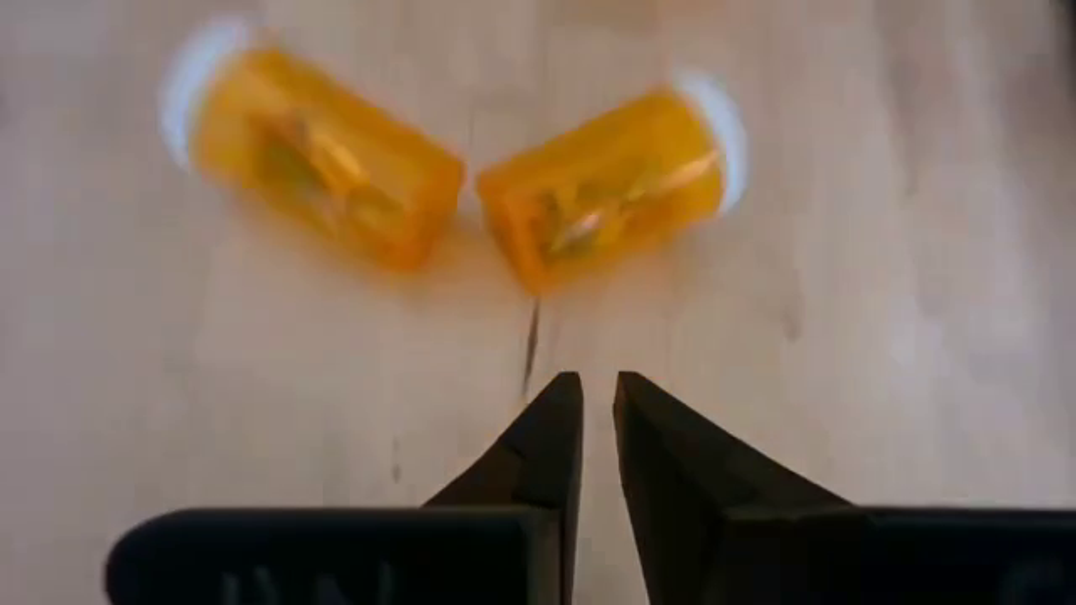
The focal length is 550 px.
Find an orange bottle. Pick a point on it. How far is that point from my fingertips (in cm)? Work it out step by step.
Where the fingertips would meet: pixel (593, 404), depth ~ 11.0 cm
Orange bottle: pixel (266, 125), depth ~ 14.0 cm
Ahead = object depth - fingertip depth = 14.0 - 11.0 = 3.0 cm
Right of the fingertips ~ -8.2 cm
Down from the fingertips ~ -6.7 cm
Total distance = sqrt(ahead**2 + right**2 + down**2) = sqrt(3.0**2 + (-8.2)**2 + (-6.7)**2) = 11.0 cm
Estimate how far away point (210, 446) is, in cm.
14.7
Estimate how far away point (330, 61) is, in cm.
18.4
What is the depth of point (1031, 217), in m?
0.21
